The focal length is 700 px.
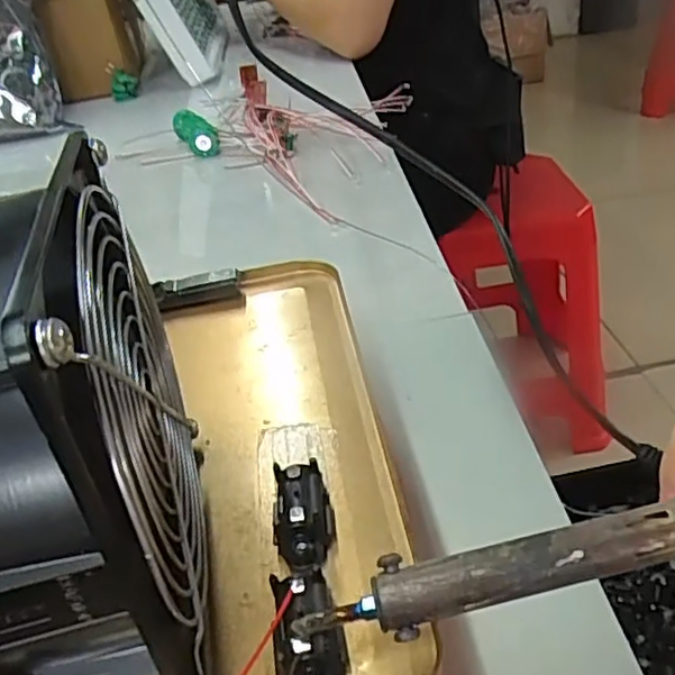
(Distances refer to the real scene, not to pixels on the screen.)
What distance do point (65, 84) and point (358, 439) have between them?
2.802 feet

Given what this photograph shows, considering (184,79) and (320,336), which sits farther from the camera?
(184,79)

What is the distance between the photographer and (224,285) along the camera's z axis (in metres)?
0.34

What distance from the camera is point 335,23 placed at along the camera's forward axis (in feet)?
3.23

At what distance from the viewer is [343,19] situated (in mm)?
981

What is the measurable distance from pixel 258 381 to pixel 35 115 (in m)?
0.66

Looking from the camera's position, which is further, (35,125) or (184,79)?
(184,79)

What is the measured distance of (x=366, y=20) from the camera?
38.38 inches

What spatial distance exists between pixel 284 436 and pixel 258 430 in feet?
0.04

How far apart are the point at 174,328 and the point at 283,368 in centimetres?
6.7

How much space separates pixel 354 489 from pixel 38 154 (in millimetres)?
749

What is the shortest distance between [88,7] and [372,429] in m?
0.82

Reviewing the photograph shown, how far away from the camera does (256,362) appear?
0.30 m

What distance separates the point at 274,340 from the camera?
0.32 metres

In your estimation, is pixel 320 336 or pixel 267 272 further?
pixel 267 272

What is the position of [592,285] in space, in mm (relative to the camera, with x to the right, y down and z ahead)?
(494, -99, 1345)

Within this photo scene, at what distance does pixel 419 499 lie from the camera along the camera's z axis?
0.32 metres

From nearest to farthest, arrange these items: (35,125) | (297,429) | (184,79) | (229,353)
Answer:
1. (297,429)
2. (229,353)
3. (35,125)
4. (184,79)

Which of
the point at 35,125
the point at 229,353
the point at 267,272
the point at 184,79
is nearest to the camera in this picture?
the point at 229,353

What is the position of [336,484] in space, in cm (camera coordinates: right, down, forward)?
(0.0, 5.0, 24.0)

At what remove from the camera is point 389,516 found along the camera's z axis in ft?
0.74

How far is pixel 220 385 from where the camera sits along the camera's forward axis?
0.956 ft

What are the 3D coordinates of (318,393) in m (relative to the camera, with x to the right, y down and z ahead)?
(-0.007, 0.023, 0.279)
